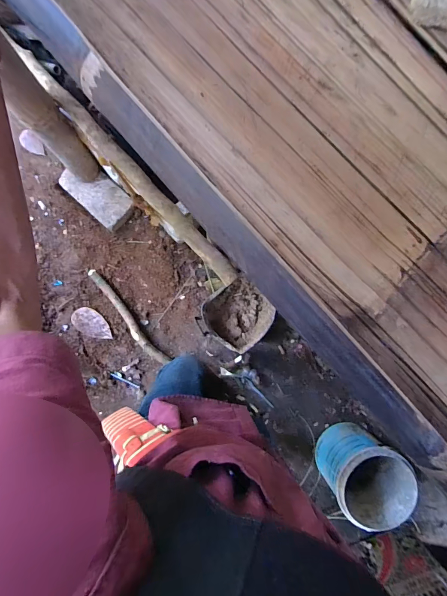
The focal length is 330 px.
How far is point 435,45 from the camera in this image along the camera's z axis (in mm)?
312

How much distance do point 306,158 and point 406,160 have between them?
9.0cm

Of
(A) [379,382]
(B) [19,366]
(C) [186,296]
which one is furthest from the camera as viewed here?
(C) [186,296]

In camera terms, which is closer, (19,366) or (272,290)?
(19,366)

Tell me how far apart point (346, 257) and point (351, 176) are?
0.243ft

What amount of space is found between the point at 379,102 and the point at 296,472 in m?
0.932

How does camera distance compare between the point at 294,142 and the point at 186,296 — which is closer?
the point at 294,142

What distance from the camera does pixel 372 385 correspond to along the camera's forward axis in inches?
10.74

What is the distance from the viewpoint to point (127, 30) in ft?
0.956

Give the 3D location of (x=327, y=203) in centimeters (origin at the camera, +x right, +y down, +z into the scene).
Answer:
(9.4, -8.5, 30.0)

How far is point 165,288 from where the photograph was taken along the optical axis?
3.163ft

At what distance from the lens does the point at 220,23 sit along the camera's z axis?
0.300 meters

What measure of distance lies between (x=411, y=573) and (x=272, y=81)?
3.467 feet

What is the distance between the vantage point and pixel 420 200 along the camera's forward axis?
11.79 inches

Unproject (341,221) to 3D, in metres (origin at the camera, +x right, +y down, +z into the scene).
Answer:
(0.106, -0.069, 0.300)

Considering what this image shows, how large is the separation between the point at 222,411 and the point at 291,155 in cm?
47.1

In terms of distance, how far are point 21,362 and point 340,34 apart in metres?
0.381

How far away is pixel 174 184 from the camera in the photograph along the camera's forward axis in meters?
0.277

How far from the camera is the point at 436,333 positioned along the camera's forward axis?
0.301 metres

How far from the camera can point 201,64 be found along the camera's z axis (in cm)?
29.8

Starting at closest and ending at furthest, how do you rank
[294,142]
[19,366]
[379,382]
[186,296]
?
[19,366], [379,382], [294,142], [186,296]

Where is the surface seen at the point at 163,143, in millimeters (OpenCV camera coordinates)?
(-46, -119, 258)
